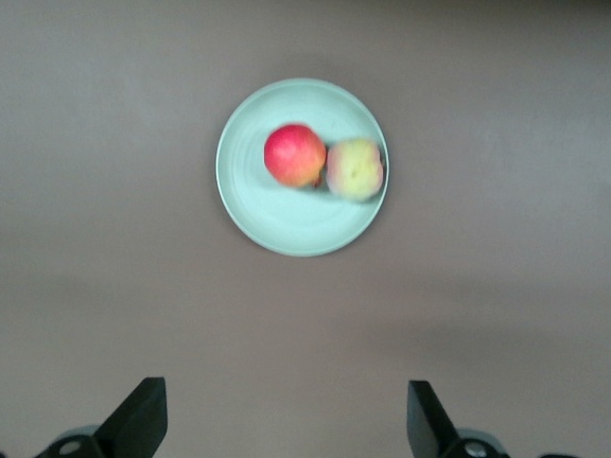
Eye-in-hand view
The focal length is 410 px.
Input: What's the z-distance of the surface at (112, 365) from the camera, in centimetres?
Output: Approximately 60.4 centimetres.
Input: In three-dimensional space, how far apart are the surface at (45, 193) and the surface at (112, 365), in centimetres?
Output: It's about 26.3 centimetres.
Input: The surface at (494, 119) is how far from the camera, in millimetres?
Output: 551 millimetres or so.
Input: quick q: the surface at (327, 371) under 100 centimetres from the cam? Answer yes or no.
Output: Yes
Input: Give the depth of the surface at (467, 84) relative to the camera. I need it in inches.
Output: The camera is 21.5 inches from the surface at (467, 84).
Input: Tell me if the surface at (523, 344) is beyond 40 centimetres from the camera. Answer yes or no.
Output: Yes
